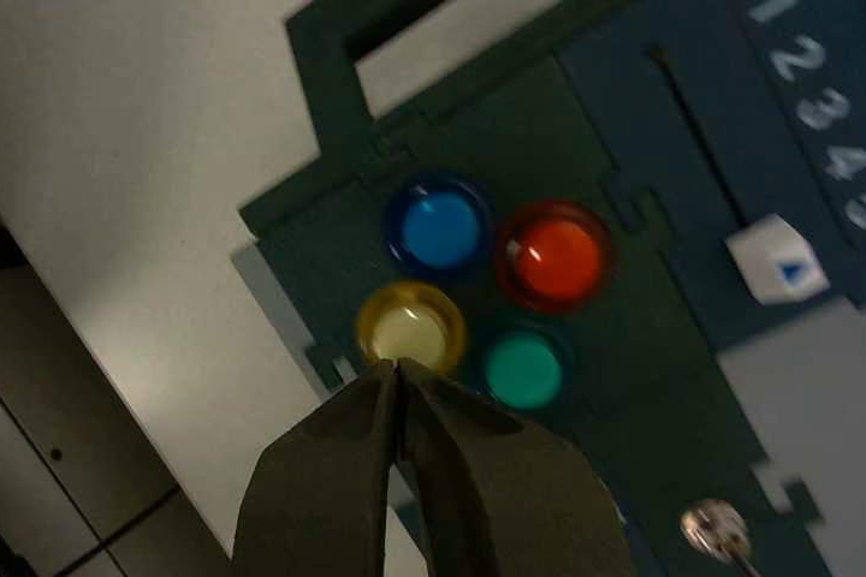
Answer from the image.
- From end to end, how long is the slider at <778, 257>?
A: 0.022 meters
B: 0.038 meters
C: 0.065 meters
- A
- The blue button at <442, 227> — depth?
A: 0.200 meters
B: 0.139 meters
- B
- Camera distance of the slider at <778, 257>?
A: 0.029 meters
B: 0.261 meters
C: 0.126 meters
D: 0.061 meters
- C
